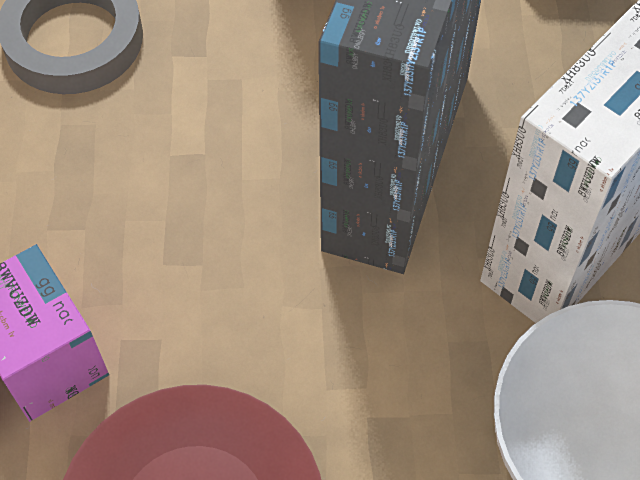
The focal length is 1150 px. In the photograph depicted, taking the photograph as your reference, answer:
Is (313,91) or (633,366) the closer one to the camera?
(633,366)

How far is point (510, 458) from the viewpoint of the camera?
2.266 feet

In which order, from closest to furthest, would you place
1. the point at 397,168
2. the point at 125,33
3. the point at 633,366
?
1. the point at 397,168
2. the point at 633,366
3. the point at 125,33

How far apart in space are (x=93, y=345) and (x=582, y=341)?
0.322 meters

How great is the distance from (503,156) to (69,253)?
0.333 m

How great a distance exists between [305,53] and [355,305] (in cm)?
22.9

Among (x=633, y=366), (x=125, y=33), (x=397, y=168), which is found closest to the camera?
(x=397, y=168)

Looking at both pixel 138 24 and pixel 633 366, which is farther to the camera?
pixel 138 24

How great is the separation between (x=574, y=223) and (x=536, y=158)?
49 mm

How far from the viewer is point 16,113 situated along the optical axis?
0.899 meters

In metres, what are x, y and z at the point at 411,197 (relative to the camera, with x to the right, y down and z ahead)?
(0.059, -0.027, 0.734)

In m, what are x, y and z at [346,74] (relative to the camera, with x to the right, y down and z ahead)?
(0.015, -0.093, 0.646)

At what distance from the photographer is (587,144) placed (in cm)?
63.7

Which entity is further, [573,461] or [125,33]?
[125,33]

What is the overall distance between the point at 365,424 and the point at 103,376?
0.596 feet

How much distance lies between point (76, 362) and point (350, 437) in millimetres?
187

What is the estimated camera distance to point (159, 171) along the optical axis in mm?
871

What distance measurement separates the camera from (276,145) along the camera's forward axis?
882mm

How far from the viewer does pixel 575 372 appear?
77.3 cm

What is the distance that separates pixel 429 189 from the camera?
842 mm

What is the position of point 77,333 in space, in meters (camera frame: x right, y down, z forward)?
(-0.153, 0.059, 0.724)

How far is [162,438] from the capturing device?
29.86 inches

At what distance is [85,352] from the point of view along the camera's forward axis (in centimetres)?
74.4
